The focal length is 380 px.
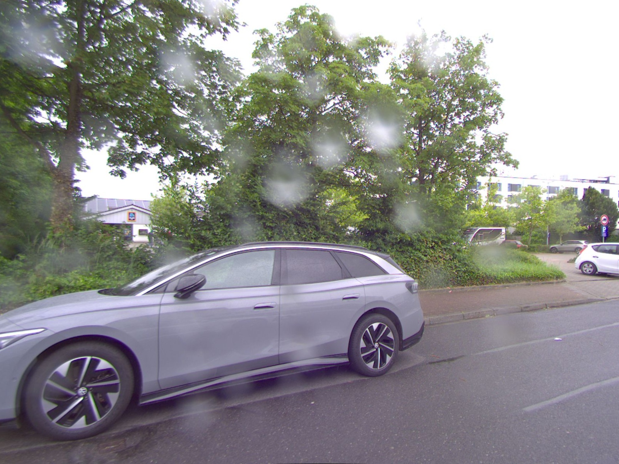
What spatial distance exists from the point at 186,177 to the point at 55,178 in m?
3.26

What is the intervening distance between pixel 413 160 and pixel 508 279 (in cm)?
506

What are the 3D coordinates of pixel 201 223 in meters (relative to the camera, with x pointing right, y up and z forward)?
(-2.51, 0.19, 8.94)

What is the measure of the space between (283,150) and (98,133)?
21.5ft

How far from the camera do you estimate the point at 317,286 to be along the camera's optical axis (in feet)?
13.7

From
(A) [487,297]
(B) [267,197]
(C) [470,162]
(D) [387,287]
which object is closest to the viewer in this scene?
(D) [387,287]

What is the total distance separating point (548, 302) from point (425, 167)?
558 centimetres

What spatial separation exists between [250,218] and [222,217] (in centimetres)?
63

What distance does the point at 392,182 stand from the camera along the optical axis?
433 inches

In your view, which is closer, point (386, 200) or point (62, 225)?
point (62, 225)

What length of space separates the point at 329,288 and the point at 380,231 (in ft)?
24.8

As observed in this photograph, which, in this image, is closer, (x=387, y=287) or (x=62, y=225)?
(x=387, y=287)

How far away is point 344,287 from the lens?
4.32 meters

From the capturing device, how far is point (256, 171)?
953cm

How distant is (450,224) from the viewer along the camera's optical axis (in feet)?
40.6

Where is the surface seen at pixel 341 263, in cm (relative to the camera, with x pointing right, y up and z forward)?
(38, -35, 446)

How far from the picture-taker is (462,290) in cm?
1077

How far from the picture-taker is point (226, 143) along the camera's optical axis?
9.82m

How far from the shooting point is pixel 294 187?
8829 millimetres

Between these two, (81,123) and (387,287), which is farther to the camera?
(81,123)

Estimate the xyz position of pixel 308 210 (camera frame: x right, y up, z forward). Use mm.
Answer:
(-32, 510, 9477)

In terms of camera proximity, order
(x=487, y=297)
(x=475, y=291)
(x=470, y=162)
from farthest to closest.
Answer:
(x=470, y=162) → (x=475, y=291) → (x=487, y=297)

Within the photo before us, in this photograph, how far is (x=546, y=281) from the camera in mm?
12757
